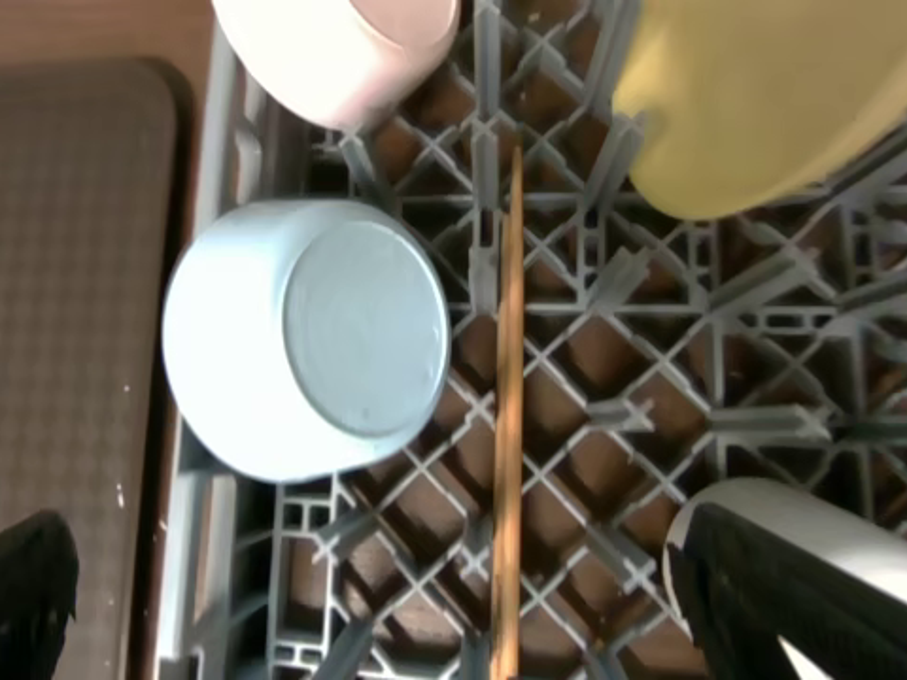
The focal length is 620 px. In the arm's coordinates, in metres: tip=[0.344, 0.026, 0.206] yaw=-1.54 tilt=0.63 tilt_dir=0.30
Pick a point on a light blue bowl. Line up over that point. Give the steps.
Light blue bowl: at (318, 340)
Where the gripper would land: (452, 482)
Gap right in the image ≈ -0.038 m
Gap up in the image ≈ 0.053 m
Image right, in the arm's axes = (cos(yaw), sin(yaw)) = (cos(-1.54), sin(-1.54)) = (0.031, -1.000)
Image up, in the arm's axes = (-sin(yaw), cos(yaw)) = (1.000, 0.031)
Move = gap right × image right + gap up × image up = -0.038 × (0.031, -1.000) + 0.053 × (1.000, 0.031) = (0.052, 0.040) m
Target = tip + move = (0.344, 0.026) + (0.052, 0.040) = (0.396, 0.066) m
Length of the move = √(0.052² + 0.040²) = 0.066 m
Already lined up (within 0.02 m)? 0.066 ≥ 0.02, so no
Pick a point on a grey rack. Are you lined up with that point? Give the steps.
Grey rack: at (618, 380)
Where the gripper would land: (452, 482)
Gap right in the image ≈ 0.080 m
Gap up in the image ≈ 0.049 m
Image right, in the arm's axes = (cos(yaw), sin(yaw)) = (cos(-1.54), sin(-1.54)) = (0.031, -1.000)
Image up, in the arm's axes = (-sin(yaw), cos(yaw)) = (1.000, 0.031)
Move = gap right × image right + gap up × image up = 0.080 × (0.031, -1.000) + 0.049 × (1.000, 0.031) = (0.051, -0.078) m
Target = tip + move = (0.344, 0.026) + (0.051, -0.078) = (0.395, -0.052) m
Length of the move = √(0.051² + (-0.078)²) = 0.093 m
Lined up (within 0.02 m)? 0.093 ≥ 0.02, so no
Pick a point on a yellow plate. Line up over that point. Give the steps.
Yellow plate: at (788, 95)
Where the gripper would land: (452, 482)
Gap right in the image ≈ 0.117 m
Gap up in the image ≈ 0.128 m
Image right, in the arm's axes = (cos(yaw), sin(yaw)) = (cos(-1.54), sin(-1.54)) = (0.031, -1.000)
Image up, in the arm's axes = (-sin(yaw), cos(yaw)) = (1.000, 0.031)
Move = gap right × image right + gap up × image up = 0.117 × (0.031, -1.000) + 0.128 × (1.000, 0.031) = (0.132, -0.113) m
Target = tip + move = (0.344, 0.026) + (0.132, -0.113) = (0.476, -0.087) m
Length of the move = √(0.132² + (-0.113)²) = 0.174 m
Already lined up (within 0.02 m)? 0.174 ≥ 0.02, so no
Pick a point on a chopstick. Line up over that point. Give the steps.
Chopstick: at (509, 380)
Where the gripper would land: (452, 482)
Gap right in the image ≈ 0.028 m
Gap up in the image ≈ 0.046 m
Image right, in the arm's axes = (cos(yaw), sin(yaw)) = (cos(-1.54), sin(-1.54)) = (0.031, -1.000)
Image up, in the arm's axes = (-sin(yaw), cos(yaw)) = (1.000, 0.031)
Move = gap right × image right + gap up × image up = 0.028 × (0.031, -1.000) + 0.046 × (1.000, 0.031) = (0.047, -0.027) m
Target = tip + move = (0.344, 0.026) + (0.047, -0.027) = (0.391, -0.001) m
Length of the move = √(0.047² + (-0.027)²) = 0.054 m
Already lined up (within 0.02 m)? 0.054 ≥ 0.02, so no
